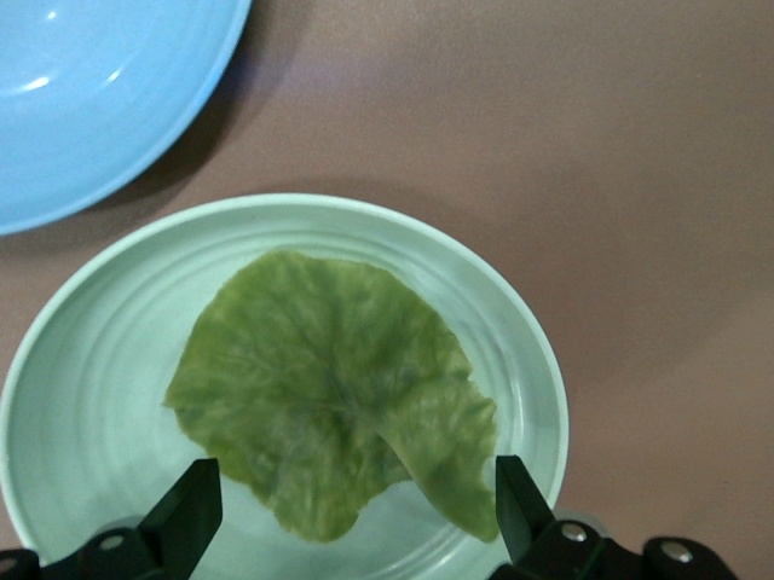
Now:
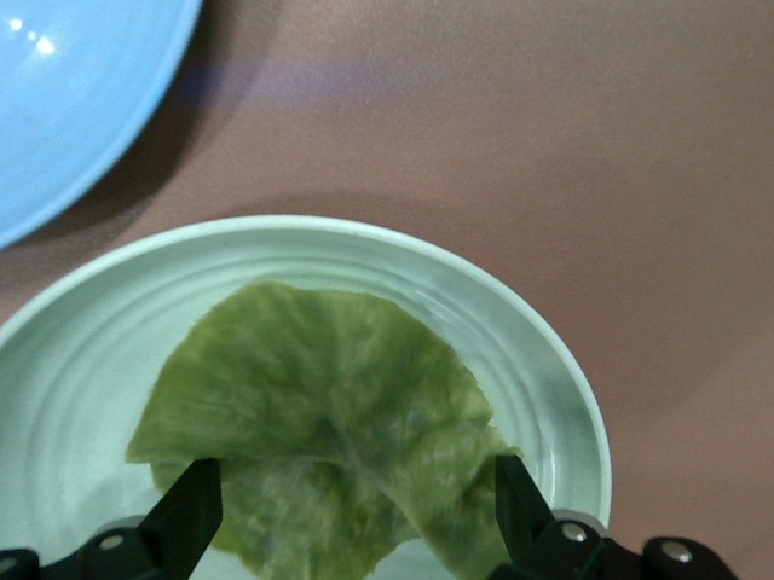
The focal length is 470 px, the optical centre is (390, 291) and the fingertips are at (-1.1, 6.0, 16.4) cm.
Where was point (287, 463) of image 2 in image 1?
[295, 408]
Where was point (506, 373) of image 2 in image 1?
[484, 339]
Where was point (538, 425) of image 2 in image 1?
[510, 385]
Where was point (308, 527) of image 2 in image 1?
[311, 464]
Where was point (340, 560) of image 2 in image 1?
[337, 493]
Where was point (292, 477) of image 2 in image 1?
[299, 421]
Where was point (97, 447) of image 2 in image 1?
[135, 388]
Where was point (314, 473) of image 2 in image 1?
[318, 418]
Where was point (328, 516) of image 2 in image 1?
[328, 455]
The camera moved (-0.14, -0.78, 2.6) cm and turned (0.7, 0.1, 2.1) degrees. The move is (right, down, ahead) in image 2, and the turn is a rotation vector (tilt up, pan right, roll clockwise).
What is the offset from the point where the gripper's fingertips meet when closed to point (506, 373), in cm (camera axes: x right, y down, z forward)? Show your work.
Match in image 1: (484, 339)
Lens distortion: small
Corrected for the turn = (484, 339) rotated by (-0.7, -0.1, -2.1) degrees = (485, 341)
Disparity in y = 341 − 373 = -32 px
Pixels from centre = 341 − 291 = 50 px
Depth = (focal length × move down − pixels from centre × move ahead) ÷ disparity = (470 × (-0.78) − 50 × 2.6) ÷ (-32) = (-366.6 − 130) ÷ (-32) = -496.6 ÷ (-32) = 15.5 cm
Right of the camera = (x − centre x) × depth ÷ focal length = (506 − 390) × 15.5 ÷ 470 = 3.8 cm
Down from the camera = (y − centre y) × depth ÷ focal length = (373 − 291) × 15.5 ÷ 470 = 2.7 cm
Offset = (right, down, depth) − fingertips = (3.8, 2.7, 15.5) − (-1.1, 6.0, 16.4) = (4.9, -3.3, -0.9) cm
If I closed now, would that point be between the fingertips? no
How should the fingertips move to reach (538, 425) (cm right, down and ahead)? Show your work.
Match in image 1: (510, 385)
Lens distortion: small
Corrected for the turn = (510, 385) rotated by (-0.7, -0.1, -2.1) degrees = (513, 386)
Disparity in y = 386 − 425 = -39 px
Pixels from centre = 386 − 291 = 95 px
Depth = (focal length × move down − pixels from centre × move ahead) ÷ disparity = (470 × (-0.78) − 95 × 2.6) ÷ (-39) = (-366.6 − 247) ÷ (-39) = -613.6 ÷ (-39) = 15.7 cm
Right of the camera = (x − centre x) × depth ÷ focal length = (538 − 390) × 15.7 ÷ 470 = 4.9 cm
Down from the camera = (y − centre y) × depth ÷ focal length = (425 − 291) × 15.7 ÷ 470 = 4.5 cm
Offset = (right, down, depth) − fingertips = (4.9, 4.5, 15.7) − (-1.1, 6.0, 16.4) = (6.0, -1.5, -0.7) cm
If I closed now, would that point be between the fingertips? no
